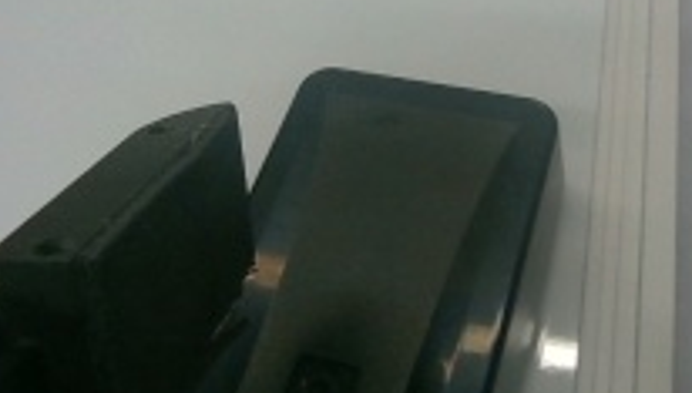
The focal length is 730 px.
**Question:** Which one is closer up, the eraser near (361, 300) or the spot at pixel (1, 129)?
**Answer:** The eraser near (361, 300), I think.

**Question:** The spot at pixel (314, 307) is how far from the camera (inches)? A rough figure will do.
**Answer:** That's 4 in.

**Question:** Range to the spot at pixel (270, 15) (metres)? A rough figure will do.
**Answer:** It's about 0.20 m away.

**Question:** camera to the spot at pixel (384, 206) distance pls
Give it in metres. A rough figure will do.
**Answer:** About 0.12 m.

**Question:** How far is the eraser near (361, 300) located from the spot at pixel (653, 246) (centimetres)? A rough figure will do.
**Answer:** About 6 cm apart.

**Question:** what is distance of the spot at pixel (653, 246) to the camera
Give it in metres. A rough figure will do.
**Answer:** 0.14 m from the camera.

